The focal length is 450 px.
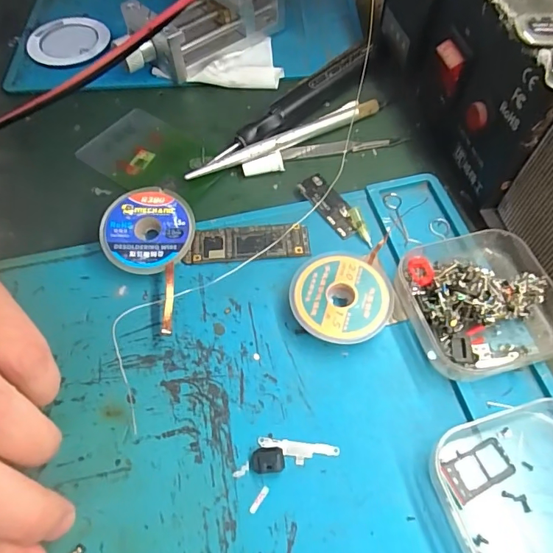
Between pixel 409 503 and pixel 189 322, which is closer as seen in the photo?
pixel 409 503

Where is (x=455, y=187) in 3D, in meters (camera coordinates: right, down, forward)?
(0.101, -0.050, 0.253)

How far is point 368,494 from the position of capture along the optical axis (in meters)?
0.173

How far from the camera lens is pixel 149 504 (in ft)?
0.567

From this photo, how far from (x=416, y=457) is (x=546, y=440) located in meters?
0.051

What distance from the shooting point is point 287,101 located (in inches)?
10.55

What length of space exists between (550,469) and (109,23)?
389 mm

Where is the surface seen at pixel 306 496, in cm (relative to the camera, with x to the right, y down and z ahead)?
(1.2, 8.4, 17.3)

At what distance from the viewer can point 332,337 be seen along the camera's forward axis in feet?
0.632

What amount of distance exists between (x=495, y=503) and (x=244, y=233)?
0.158 metres

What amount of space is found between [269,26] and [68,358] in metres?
0.258

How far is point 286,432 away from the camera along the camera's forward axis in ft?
0.605

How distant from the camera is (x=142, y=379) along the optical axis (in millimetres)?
198

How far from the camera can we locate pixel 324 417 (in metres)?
0.187

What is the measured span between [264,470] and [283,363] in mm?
45

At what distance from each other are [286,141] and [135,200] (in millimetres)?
94

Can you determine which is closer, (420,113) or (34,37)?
(420,113)

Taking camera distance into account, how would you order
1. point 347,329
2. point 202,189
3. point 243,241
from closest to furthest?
point 347,329 → point 243,241 → point 202,189

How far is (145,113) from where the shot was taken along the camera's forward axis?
28.9cm

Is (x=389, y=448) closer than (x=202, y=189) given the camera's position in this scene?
Yes

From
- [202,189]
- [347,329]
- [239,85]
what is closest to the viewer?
[347,329]

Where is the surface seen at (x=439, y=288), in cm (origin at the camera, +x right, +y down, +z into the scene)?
(7.2, 0.5, 19.8)

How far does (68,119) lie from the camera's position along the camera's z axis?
291mm
